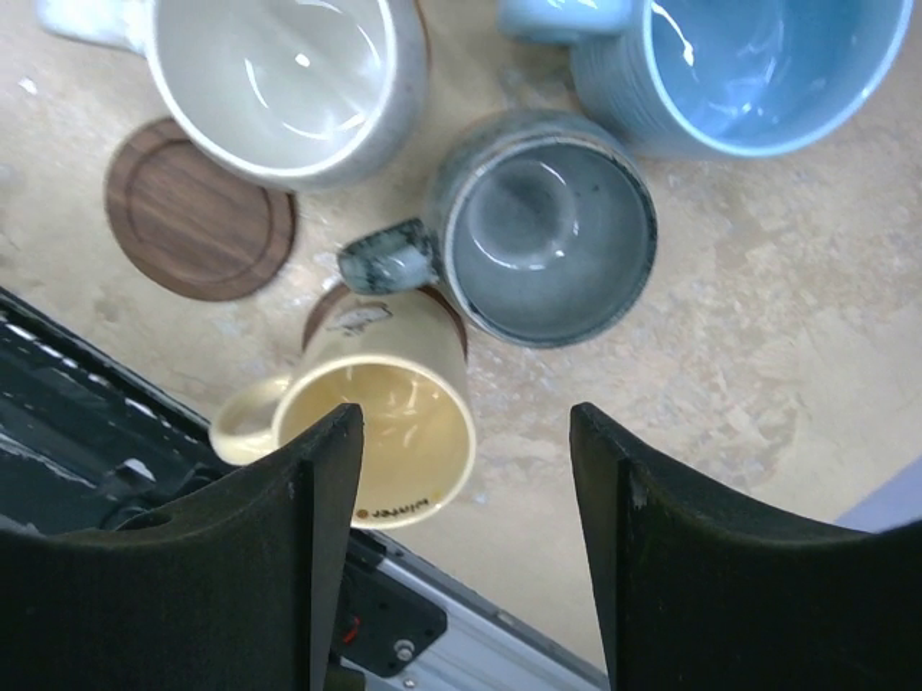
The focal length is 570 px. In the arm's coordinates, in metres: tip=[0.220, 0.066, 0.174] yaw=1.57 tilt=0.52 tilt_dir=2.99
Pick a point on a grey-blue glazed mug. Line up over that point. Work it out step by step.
Grey-blue glazed mug: at (533, 231)
Going straight down, the gripper lands at: (443, 267)
Error right in the picture ~ 0.046 m
Error up in the picture ~ 0.021 m
Picture right, in the arm's axes = (cos(yaw), sin(yaw)) = (cos(1.57), sin(1.57)) = (0.001, 1.000)
Picture up, in the arm's axes = (-sin(yaw), cos(yaw)) = (-1.000, 0.001)
Move = error right * picture right + error up * picture up = 0.046 * (0.001, 1.000) + 0.021 * (-1.000, 0.001) = (-0.021, 0.046) m
Target = tip + move = (0.220, 0.066) + (-0.021, 0.046) = (0.199, 0.112) m
Distance to move = sqrt((-0.021)**2 + 0.046**2) = 0.051 m
Lined up before the move (within 0.02 m)? 0.051 >= 0.02, so no
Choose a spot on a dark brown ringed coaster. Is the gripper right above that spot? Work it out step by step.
Dark brown ringed coaster: at (203, 231)
Going straight down, the gripper lands at: (443, 267)
Error right in the picture ~ -0.118 m
Error up in the picture ~ 0.024 m
Picture right, in the arm's axes = (cos(yaw), sin(yaw)) = (cos(1.57), sin(1.57)) = (0.001, 1.000)
Picture up, in the arm's axes = (-sin(yaw), cos(yaw)) = (-1.000, 0.001)
Move = error right * picture right + error up * picture up = -0.118 * (0.001, 1.000) + 0.024 * (-1.000, 0.001) = (-0.024, -0.118) m
Target = tip + move = (0.220, 0.066) + (-0.024, -0.118) = (0.196, -0.052) m
Distance to move = sqrt((-0.024)**2 + (-0.118)**2) = 0.120 m
Lined up (within 0.02 m)? 0.120 >= 0.02, so no
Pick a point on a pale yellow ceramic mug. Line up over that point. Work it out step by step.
Pale yellow ceramic mug: at (385, 353)
Going straight down, the gripper lands at: (443, 267)
Error right in the picture ~ -0.025 m
Error up in the picture ~ -0.008 m
Picture right, in the arm's axes = (cos(yaw), sin(yaw)) = (cos(1.57), sin(1.57)) = (0.001, 1.000)
Picture up, in the arm's axes = (-sin(yaw), cos(yaw)) = (-1.000, 0.001)
Move = error right * picture right + error up * picture up = -0.025 * (0.001, 1.000) + (-0.008) * (-1.000, 0.001) = (0.008, -0.025) m
Target = tip + move = (0.220, 0.066) + (0.008, -0.025) = (0.228, 0.041) m
Distance to move = sqrt(0.008**2 + (-0.025)**2) = 0.026 m
Lined up before the move (within 0.02 m)? 0.026 >= 0.02, so no
